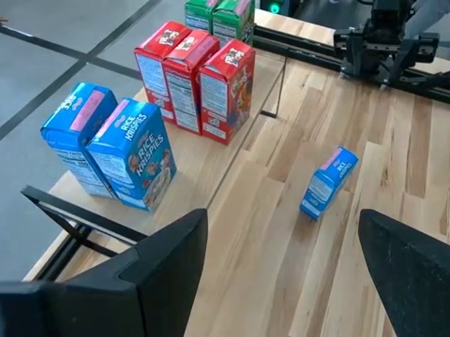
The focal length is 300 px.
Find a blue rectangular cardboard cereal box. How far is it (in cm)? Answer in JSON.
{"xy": [71, 126], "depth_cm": 29.2}
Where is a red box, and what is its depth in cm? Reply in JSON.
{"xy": [198, 47], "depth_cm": 37.3}
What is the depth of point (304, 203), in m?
0.536
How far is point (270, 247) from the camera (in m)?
0.519
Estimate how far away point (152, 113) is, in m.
0.313
